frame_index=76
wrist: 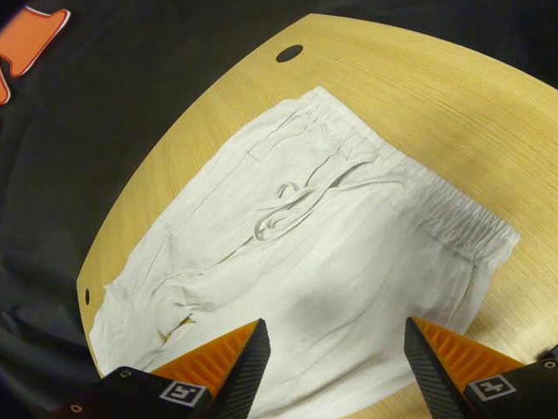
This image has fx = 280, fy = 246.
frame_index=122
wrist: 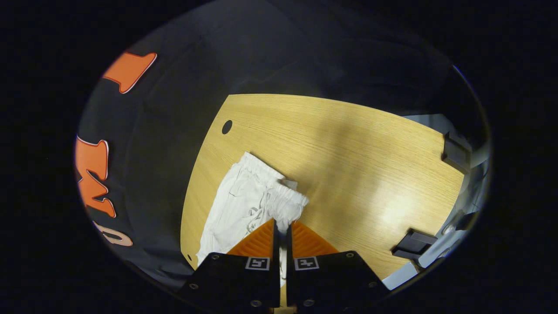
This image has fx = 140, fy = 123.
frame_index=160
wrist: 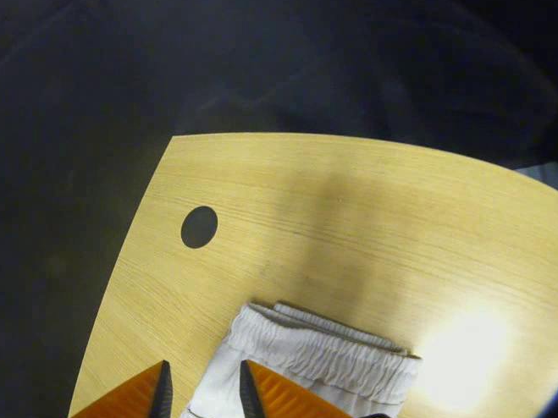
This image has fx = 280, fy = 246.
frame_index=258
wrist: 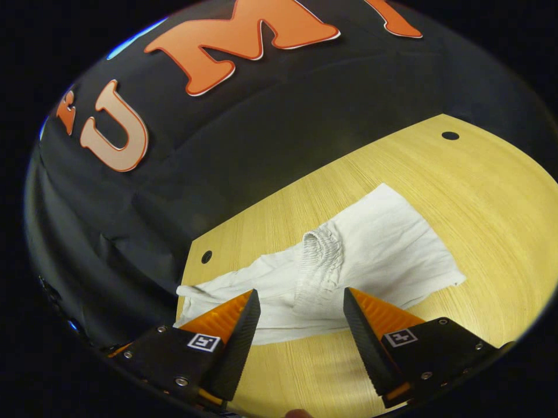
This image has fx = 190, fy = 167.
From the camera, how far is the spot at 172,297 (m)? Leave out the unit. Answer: 0.628
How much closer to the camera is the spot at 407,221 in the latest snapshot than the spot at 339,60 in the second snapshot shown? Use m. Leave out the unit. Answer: 0.226
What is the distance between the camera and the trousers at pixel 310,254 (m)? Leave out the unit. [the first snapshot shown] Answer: 0.211
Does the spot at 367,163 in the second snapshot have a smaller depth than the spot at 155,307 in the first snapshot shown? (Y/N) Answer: Y
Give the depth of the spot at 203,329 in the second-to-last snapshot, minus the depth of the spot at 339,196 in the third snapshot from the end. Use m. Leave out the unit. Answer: 0.038
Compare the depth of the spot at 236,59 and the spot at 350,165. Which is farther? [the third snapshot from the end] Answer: spot at 236,59
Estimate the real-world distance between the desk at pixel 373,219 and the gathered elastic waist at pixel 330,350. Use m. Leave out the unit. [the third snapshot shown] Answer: 0.123
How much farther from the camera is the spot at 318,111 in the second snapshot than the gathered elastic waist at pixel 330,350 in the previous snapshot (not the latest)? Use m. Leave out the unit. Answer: 0.096
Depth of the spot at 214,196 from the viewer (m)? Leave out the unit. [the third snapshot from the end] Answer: 0.371
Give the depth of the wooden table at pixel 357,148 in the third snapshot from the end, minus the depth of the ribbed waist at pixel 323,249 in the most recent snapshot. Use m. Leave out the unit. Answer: -0.067
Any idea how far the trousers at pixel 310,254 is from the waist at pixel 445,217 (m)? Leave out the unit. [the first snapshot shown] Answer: 0.108
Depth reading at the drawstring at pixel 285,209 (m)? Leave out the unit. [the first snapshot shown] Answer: 0.245
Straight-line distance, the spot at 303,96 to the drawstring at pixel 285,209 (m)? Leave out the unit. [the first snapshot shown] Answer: 0.158
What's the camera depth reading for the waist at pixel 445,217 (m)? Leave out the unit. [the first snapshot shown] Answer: 0.155
